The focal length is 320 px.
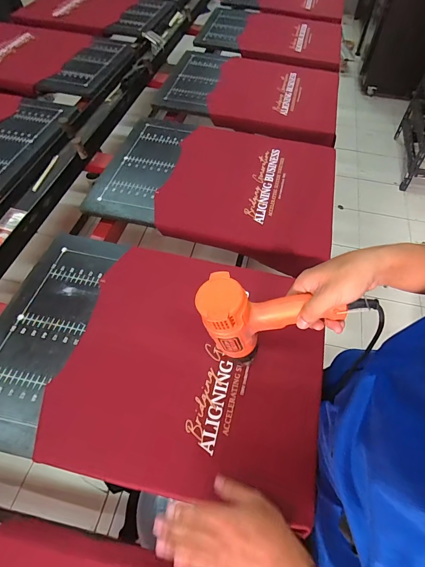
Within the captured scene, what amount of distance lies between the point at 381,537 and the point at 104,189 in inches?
32.28

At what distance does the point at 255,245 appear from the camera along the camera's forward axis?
0.72 meters

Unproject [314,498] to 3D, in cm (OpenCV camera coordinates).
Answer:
(15.0, 30.6, 46.6)

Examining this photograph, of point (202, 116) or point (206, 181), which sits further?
point (202, 116)

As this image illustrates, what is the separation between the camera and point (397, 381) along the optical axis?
0.33m

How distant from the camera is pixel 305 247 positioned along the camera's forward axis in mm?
710

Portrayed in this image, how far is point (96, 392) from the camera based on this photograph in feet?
1.84

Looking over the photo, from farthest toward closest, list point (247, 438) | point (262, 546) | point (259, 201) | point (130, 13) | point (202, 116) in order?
point (130, 13), point (202, 116), point (259, 201), point (247, 438), point (262, 546)

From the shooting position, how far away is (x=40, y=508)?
124.9 centimetres

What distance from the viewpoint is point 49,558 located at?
44.6cm

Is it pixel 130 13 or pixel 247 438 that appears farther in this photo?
pixel 130 13

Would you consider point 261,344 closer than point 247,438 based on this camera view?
No

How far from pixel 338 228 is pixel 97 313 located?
65.41 inches

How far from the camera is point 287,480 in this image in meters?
0.48

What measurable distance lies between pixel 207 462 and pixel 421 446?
0.33 m

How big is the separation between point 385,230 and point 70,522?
2.10m

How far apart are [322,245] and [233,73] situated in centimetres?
77.8

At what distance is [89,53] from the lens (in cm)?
124.8

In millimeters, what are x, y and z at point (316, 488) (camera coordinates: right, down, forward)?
(156, 297, 473)

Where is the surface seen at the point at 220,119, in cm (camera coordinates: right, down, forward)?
(3.1, -55.4, 102.2)

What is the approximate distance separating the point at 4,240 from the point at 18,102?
0.63 m

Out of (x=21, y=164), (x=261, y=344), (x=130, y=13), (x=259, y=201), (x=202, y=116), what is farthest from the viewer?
(x=130, y=13)

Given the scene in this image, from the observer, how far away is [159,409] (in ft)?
1.79
